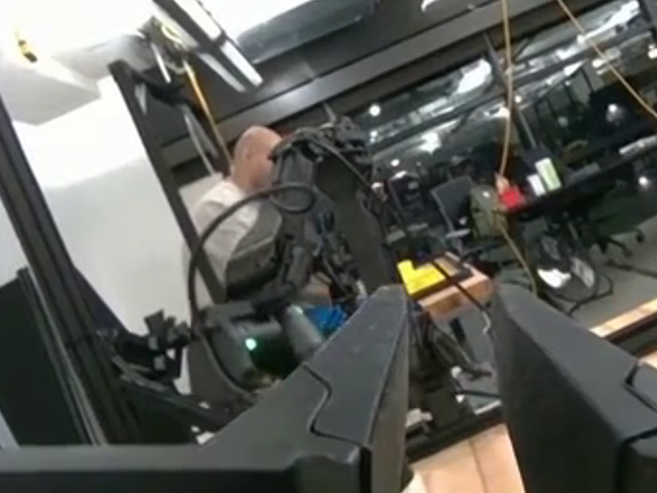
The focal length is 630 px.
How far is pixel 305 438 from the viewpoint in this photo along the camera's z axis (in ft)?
0.201

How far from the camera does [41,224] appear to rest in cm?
77.9

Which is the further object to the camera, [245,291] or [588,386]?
[245,291]

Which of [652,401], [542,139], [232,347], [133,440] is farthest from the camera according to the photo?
[542,139]

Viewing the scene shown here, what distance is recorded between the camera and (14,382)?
3730 millimetres

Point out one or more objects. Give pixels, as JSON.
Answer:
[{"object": "person", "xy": [241, 189]}]

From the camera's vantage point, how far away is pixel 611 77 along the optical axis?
4.304 meters

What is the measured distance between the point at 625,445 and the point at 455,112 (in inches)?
179.86

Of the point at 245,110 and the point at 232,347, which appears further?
the point at 245,110

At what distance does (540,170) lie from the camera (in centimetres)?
431.7

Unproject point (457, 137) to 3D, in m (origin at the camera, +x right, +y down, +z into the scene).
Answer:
(0.941, -0.790, 4.447)

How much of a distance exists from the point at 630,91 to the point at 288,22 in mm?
2494

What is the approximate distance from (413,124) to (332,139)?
3849 mm

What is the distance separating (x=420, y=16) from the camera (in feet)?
14.284

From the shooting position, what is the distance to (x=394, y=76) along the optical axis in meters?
4.409

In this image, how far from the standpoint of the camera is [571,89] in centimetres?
433.4

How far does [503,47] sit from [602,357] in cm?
467.3

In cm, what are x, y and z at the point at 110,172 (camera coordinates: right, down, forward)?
(-119.8, -42.0, 364.5)
